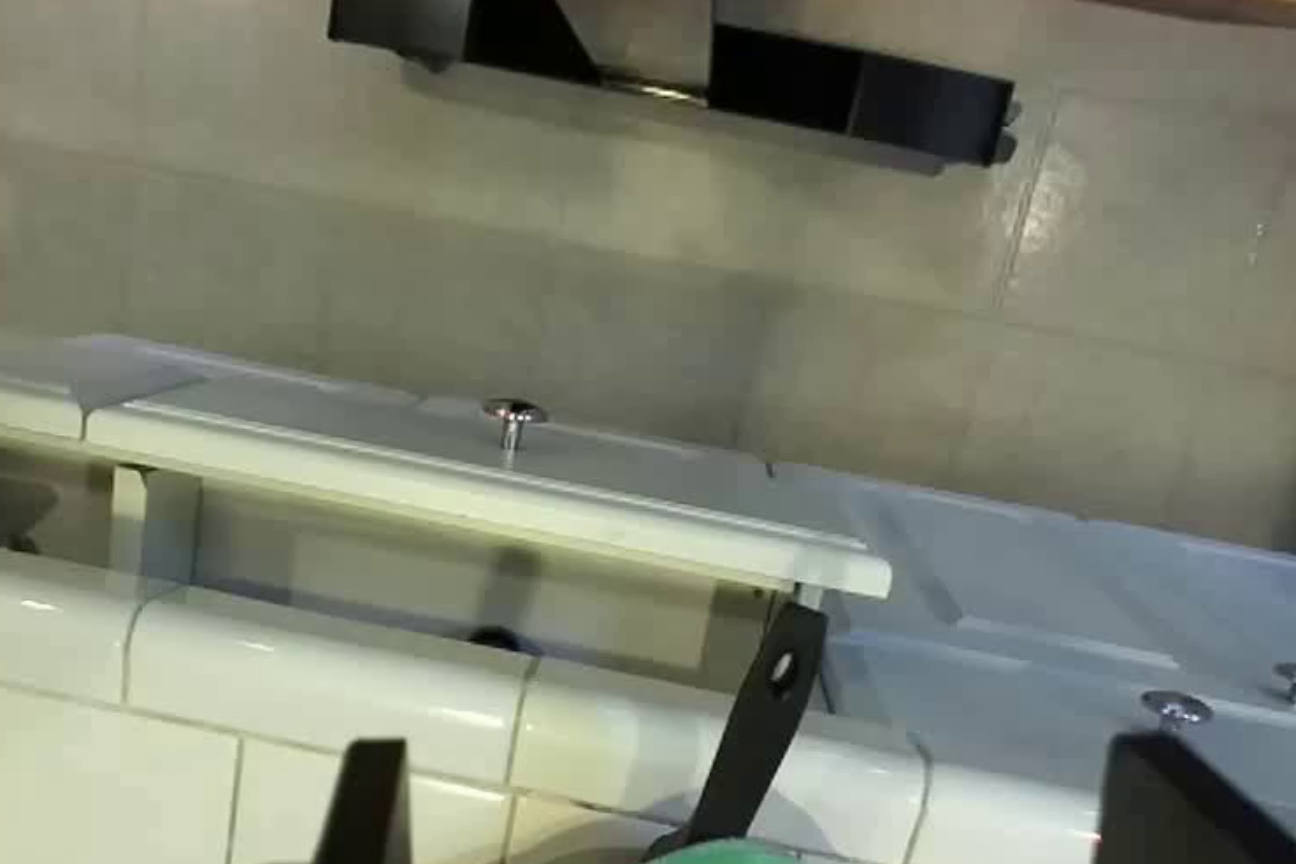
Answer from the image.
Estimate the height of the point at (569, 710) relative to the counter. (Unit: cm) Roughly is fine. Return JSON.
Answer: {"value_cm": 0}
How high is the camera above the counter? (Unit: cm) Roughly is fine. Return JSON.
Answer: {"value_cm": 46}
